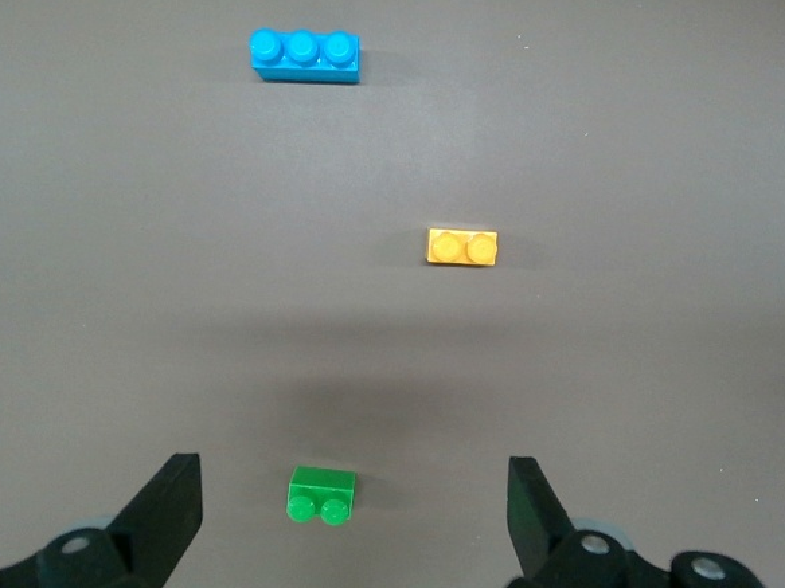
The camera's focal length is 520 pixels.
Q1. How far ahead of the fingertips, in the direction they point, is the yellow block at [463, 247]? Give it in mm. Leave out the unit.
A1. 315

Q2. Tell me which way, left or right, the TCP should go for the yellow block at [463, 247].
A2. right

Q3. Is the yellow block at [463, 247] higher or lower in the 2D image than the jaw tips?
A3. higher

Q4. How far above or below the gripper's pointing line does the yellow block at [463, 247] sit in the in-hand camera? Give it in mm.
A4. up: 57

